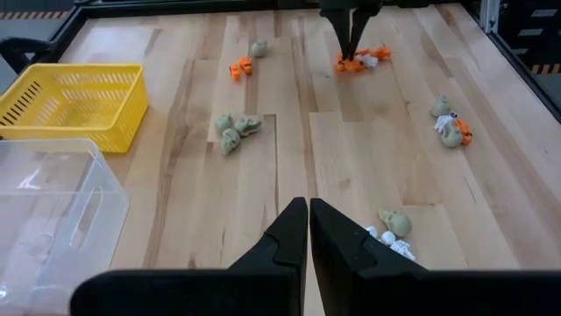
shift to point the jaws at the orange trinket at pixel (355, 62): 9.8cm to the right / 4.8cm up
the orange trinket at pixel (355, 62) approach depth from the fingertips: 35.7cm
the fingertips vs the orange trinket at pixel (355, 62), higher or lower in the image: lower
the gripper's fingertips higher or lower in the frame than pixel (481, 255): higher
